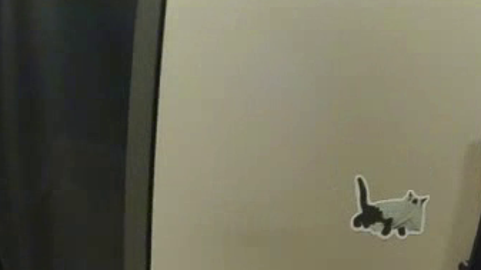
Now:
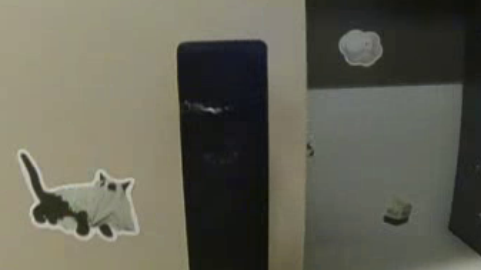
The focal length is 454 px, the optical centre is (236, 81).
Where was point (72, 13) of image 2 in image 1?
[411, 85]
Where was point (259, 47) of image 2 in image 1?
out of view
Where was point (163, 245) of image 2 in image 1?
[435, 241]
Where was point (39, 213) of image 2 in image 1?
[358, 220]
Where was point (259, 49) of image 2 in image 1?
out of view
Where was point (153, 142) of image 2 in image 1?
[446, 172]
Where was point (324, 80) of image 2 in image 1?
hidden
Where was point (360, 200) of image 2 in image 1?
hidden
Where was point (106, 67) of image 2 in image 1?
[428, 123]
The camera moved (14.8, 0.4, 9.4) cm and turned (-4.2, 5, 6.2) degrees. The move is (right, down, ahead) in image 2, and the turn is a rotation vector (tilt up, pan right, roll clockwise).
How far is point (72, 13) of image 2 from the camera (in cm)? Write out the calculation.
Match in image 1: (411, 85)
Lens distortion: too large to triangulate
Depth ≈ 17.4 cm
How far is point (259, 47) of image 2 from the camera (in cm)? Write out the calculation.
Match in image 1: out of view, so can't triangulate
Depth ≈ 14.5 cm
